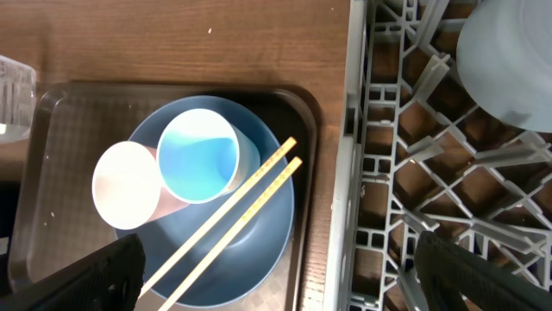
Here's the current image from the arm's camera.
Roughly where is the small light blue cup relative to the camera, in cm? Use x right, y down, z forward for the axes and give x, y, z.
(-6.7, 0.1, 28.8)
